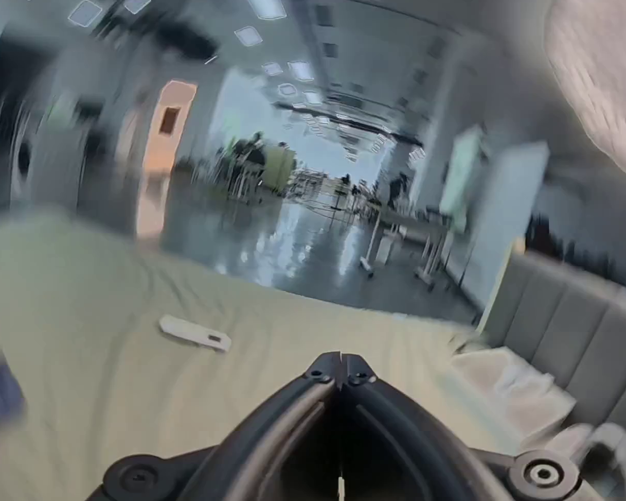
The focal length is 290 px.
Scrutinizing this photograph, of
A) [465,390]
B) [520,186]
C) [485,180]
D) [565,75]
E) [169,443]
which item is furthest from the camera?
[485,180]

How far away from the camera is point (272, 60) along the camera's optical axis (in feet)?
19.324

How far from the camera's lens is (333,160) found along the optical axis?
21.591 ft

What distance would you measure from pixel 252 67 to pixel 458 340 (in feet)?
23.197

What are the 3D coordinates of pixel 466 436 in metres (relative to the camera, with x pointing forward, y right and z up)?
(0.456, 0.294, -0.378)

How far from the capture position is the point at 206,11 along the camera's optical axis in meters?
4.700

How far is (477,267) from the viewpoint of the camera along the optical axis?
3199 millimetres

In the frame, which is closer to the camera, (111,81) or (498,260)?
(498,260)

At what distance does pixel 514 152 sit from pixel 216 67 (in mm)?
6462

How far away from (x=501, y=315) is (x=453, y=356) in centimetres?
31.1

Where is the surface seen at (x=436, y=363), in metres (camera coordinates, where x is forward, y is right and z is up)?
(0.734, 0.338, -0.320)

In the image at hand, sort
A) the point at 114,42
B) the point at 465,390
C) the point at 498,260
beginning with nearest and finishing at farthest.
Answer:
the point at 465,390 < the point at 498,260 < the point at 114,42

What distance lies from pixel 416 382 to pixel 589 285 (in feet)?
1.684

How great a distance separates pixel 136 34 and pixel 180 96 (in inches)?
82.74

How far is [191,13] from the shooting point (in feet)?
15.528

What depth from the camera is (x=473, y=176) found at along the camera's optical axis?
136.87 inches

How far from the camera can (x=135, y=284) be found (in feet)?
2.688

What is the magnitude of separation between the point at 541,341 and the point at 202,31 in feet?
24.903

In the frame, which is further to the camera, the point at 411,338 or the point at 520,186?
the point at 520,186

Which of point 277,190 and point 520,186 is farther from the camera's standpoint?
point 277,190

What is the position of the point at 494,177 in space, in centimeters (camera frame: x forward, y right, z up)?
(316.3, 228.4, 90.4)

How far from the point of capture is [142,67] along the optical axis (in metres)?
5.352

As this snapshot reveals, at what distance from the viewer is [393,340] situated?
2.746 feet
